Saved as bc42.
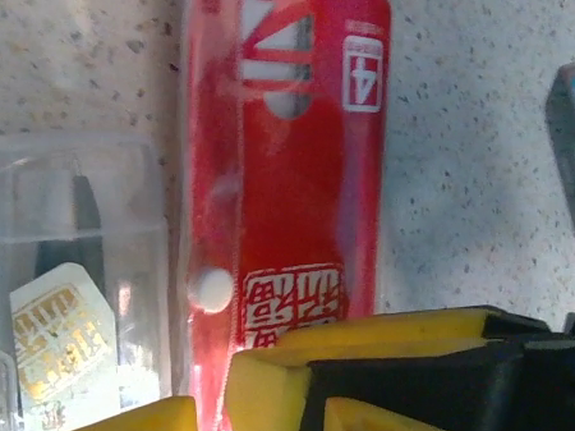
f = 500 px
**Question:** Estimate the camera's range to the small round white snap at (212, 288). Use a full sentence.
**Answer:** From the look of it, the small round white snap at (212, 288) is 13.8cm from the camera.

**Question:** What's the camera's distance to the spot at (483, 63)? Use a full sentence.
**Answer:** Along the camera's viewing axis, the spot at (483, 63) is 20.5cm out.

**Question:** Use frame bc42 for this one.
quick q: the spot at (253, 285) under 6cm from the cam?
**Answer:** no

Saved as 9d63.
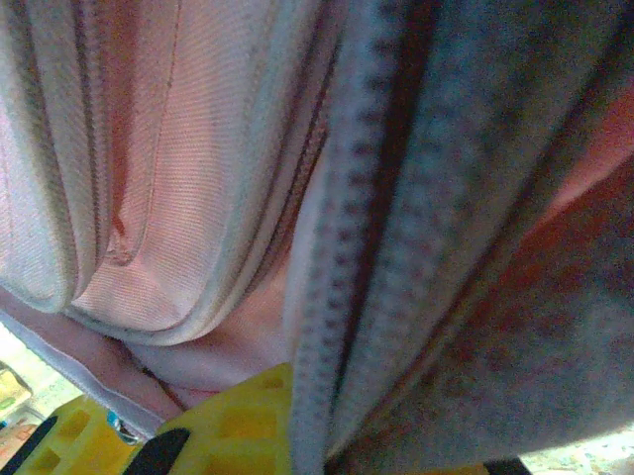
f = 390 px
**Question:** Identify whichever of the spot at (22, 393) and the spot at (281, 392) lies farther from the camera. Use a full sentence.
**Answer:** Measured from the camera, the farther of the spot at (22, 393) and the spot at (281, 392) is the spot at (22, 393).

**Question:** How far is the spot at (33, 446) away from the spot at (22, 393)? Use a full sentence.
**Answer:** The actual distance between the spot at (33, 446) and the spot at (22, 393) is close to 37.0cm.

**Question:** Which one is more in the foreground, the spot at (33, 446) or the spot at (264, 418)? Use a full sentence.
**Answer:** Of the spot at (264, 418) and the spot at (33, 446), the one nearer the lens is the spot at (264, 418).

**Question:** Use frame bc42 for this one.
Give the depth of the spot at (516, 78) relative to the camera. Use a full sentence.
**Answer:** The range from the camera to the spot at (516, 78) is 21.8cm.

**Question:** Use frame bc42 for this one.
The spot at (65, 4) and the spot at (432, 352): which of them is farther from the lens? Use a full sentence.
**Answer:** From the camera's viewpoint, the farther of the spot at (65, 4) and the spot at (432, 352) is the spot at (65, 4).

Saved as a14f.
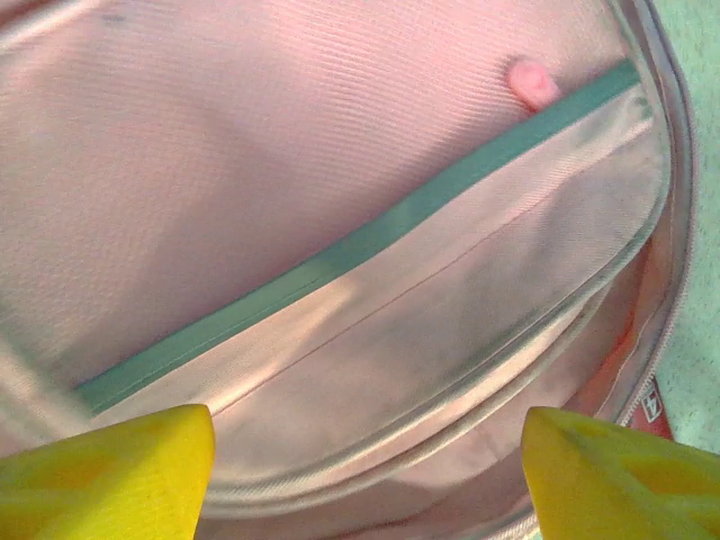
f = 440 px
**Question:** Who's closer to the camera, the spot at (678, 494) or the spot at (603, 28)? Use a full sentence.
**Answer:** Measured from the camera, the closer of the spot at (678, 494) and the spot at (603, 28) is the spot at (678, 494).

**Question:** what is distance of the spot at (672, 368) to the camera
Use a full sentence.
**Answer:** The estimated depth of the spot at (672, 368) from the camera is 30.8cm.

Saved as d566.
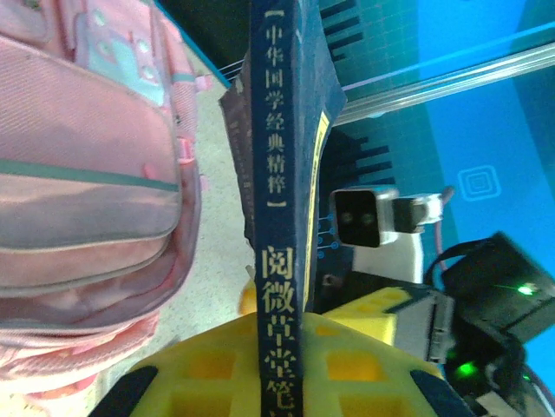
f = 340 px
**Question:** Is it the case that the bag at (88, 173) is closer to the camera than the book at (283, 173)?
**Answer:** no

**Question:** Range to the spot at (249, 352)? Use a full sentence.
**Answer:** The distance between the lens and the spot at (249, 352) is 6.9cm.

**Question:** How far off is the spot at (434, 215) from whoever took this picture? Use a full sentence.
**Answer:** The range from the camera to the spot at (434, 215) is 22.6cm.

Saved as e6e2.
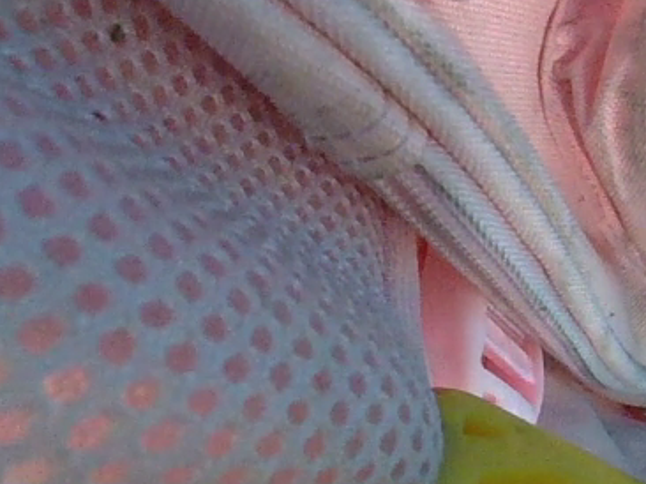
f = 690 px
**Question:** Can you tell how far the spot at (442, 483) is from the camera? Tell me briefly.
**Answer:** The spot at (442, 483) is at a depth of 6.8cm.

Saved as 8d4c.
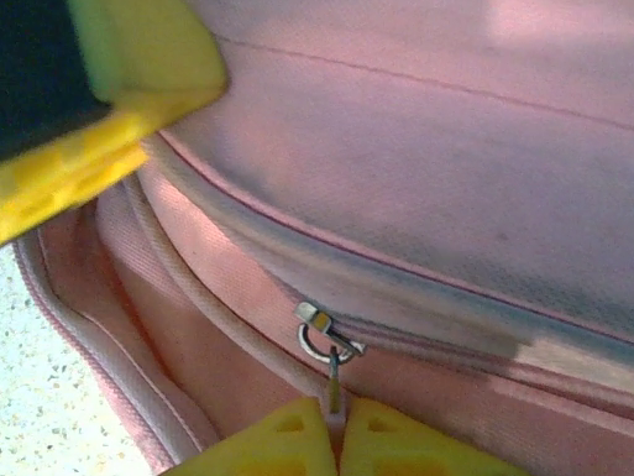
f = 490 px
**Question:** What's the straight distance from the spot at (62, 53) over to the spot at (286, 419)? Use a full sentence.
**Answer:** The spot at (62, 53) and the spot at (286, 419) sit about 6.4cm from each other.

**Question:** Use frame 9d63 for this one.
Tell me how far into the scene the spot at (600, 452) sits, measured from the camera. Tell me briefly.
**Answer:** The spot at (600, 452) appears at a camera distance of 14.4cm.

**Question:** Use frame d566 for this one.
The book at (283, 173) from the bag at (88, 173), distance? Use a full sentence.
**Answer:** Between the book at (283, 173) and the bag at (88, 173), the distance is 25.8cm.

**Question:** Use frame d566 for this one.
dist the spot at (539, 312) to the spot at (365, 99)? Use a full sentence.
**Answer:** The spot at (539, 312) and the spot at (365, 99) sit about 73.0cm from each other.

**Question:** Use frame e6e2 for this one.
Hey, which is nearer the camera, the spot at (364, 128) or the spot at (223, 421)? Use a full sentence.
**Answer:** In the comparison between the spot at (364, 128) and the spot at (223, 421), the closer to the camera is the spot at (223, 421).

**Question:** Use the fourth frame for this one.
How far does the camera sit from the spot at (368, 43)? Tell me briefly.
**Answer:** The depth of the spot at (368, 43) is 70.0cm.

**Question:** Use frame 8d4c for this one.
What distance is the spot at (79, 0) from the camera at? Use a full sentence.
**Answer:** The picture puts the spot at (79, 0) at a depth of 6.9cm.

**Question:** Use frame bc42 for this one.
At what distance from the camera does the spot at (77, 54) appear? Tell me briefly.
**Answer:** The depth of the spot at (77, 54) is 12.0cm.

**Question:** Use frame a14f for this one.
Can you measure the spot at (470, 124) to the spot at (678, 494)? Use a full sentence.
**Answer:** Measured point to point, the spot at (470, 124) and the spot at (678, 494) are 12.4cm apart.

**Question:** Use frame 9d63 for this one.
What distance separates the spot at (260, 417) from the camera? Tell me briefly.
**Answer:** The scene depth at the spot at (260, 417) is 7.1cm.

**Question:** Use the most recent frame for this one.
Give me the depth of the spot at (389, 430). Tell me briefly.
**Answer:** From the lens, the spot at (389, 430) is about 7.8cm away.

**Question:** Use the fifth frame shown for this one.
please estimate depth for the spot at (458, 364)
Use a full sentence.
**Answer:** Along the camera's viewing axis, the spot at (458, 364) is 10.2cm out.

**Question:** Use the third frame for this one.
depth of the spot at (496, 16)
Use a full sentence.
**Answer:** From where the picture was taken, the spot at (496, 16) is about 15.3cm away.

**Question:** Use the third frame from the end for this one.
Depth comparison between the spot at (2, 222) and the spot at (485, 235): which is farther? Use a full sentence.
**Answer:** Seen from the camera, of the spot at (2, 222) and the spot at (485, 235) the further one is the spot at (485, 235).

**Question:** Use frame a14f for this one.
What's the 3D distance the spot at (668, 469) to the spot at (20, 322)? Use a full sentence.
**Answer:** Measured point to point, the spot at (668, 469) and the spot at (20, 322) are 15.5cm apart.

